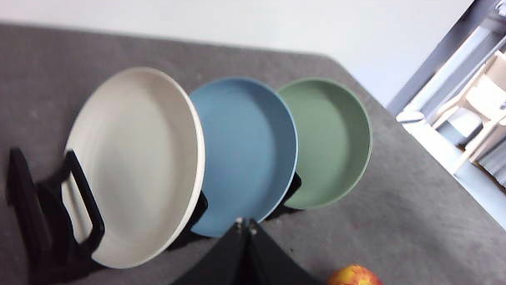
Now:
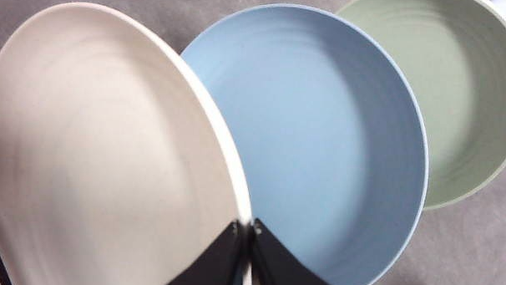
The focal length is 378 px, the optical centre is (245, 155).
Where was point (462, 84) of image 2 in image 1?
[343, 132]
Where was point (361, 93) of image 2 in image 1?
[273, 118]
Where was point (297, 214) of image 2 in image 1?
[242, 186]
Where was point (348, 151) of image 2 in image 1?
[268, 148]
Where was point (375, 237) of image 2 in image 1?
[280, 188]
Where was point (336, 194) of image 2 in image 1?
[262, 172]
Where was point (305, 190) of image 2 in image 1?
[246, 173]
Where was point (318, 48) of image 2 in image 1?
[253, 99]
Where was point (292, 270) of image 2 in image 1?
on the gripper
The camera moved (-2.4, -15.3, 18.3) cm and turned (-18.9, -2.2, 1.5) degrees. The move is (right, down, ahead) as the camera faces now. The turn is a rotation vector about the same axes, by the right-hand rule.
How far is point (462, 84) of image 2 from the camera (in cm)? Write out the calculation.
Same point in image 1: (343, 132)
Lens distortion: small
With the camera's turn undone = (343, 132) rotated by (18.9, 2.2, -1.5) degrees = (365, -5)
Parallax in x = 365 - 462 = -97 px
Pixels from centre = 365 - 245 = 120 px
Depth = (focal length * move right - pixels from centre * move ahead) / parallax = (378 * (-2.4) - 120 * 18.3) / (-97) = (-907.2 - 2196) / (-97) = -3103.2 / (-97) = 32.0 cm
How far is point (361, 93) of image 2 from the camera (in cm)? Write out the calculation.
Same point in image 1: (273, 118)
Lens distortion: small
With the camera's turn undone = (273, 118) rotated by (18.9, 2.2, -1.5) degrees = (288, -19)
Parallax in y = -19 - 93 = -112 px
Pixels from centre = -19 - 155 = -174 px
Depth = (focal length * move down - pixels from centre * move ahead) / parallax = (378 * (-15.3) - (-174) * 18.3) / (-112) = (-5783.4 - (-3184.2)) / (-112) = -2599.2 / (-112) = 23.2 cm
